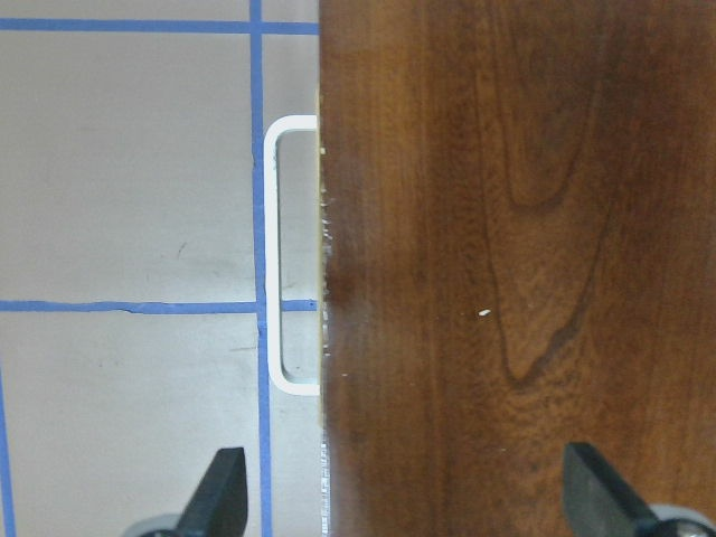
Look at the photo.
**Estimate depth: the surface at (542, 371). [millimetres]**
268 millimetres

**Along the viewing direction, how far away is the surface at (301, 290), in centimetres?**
46.9 centimetres

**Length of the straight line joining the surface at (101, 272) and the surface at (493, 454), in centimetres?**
36.7 centimetres

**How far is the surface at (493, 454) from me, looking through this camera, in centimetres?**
27.3 centimetres

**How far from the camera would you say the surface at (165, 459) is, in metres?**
0.486 metres

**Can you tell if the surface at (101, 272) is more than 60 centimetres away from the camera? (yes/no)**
No

